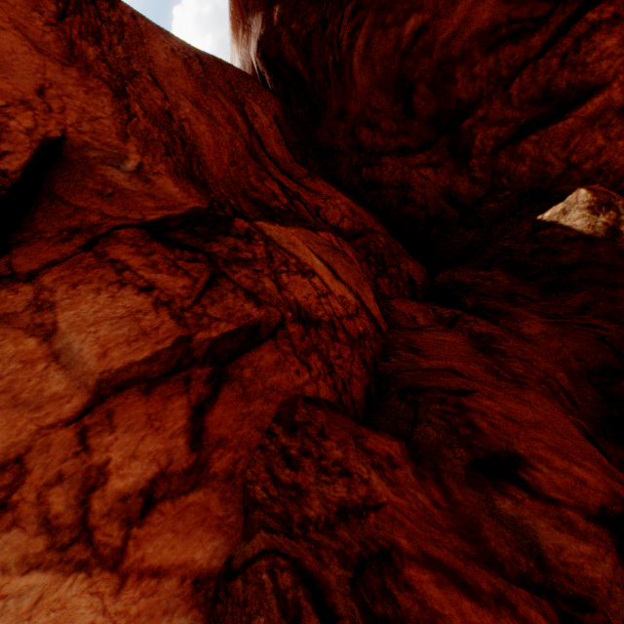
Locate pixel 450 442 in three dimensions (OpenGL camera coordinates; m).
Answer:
(1.34, -1.25, -3.00)

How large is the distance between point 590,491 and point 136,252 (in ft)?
16.7

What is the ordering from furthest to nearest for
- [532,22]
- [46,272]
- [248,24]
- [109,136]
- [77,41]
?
[248,24] > [532,22] > [77,41] > [109,136] > [46,272]

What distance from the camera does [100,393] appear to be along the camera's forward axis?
279 centimetres

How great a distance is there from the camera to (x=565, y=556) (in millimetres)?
2230

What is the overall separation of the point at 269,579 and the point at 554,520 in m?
2.16

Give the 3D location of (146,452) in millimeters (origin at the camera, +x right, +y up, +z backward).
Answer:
(-1387, -1183, -2619)

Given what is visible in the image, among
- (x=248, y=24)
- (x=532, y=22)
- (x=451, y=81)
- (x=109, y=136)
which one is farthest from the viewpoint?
(x=248, y=24)

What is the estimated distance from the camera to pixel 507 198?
26.3 ft

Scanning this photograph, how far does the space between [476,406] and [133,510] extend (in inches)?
127

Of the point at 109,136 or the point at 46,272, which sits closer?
the point at 46,272

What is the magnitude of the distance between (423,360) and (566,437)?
1867 millimetres

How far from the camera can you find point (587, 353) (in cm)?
482

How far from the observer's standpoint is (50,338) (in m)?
2.98

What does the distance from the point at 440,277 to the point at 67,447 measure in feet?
26.3

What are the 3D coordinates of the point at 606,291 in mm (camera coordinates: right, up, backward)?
(5373, 382, -5684)

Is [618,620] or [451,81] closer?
[618,620]

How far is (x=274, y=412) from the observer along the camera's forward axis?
3240 millimetres

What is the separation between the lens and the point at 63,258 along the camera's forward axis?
3533mm

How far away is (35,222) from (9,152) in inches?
50.6

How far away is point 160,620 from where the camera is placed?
220cm

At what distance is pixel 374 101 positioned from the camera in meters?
8.73
